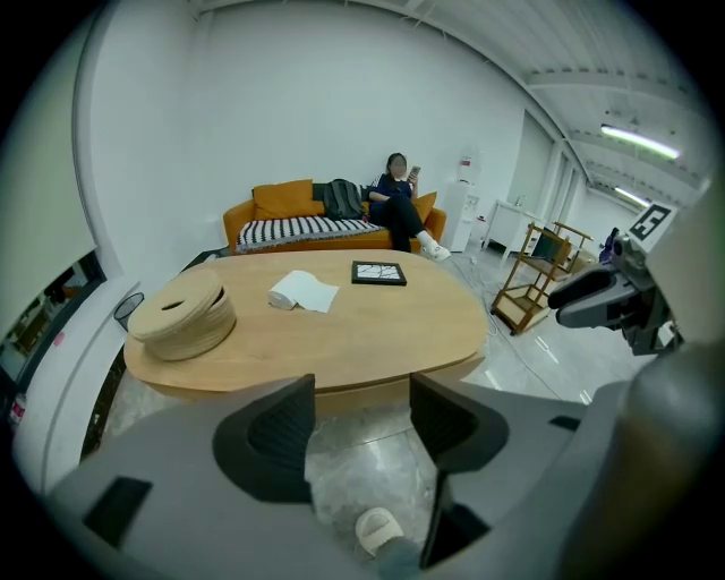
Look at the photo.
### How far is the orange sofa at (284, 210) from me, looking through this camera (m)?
1.254 meters

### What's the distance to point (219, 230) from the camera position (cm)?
131.8 centimeters

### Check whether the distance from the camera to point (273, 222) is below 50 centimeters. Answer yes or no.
No

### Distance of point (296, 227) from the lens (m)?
1.115 meters

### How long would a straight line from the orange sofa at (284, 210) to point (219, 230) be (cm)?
76.3 centimeters

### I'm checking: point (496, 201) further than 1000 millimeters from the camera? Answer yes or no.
Yes

